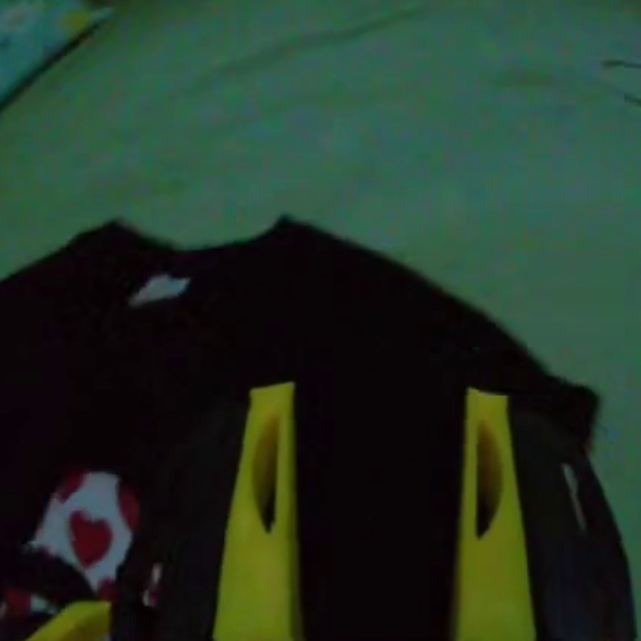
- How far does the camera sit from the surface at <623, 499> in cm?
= 21.7
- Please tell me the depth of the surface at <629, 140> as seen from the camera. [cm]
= 40.3
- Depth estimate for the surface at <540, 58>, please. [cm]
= 52.5
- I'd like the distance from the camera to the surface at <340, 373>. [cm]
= 30.8
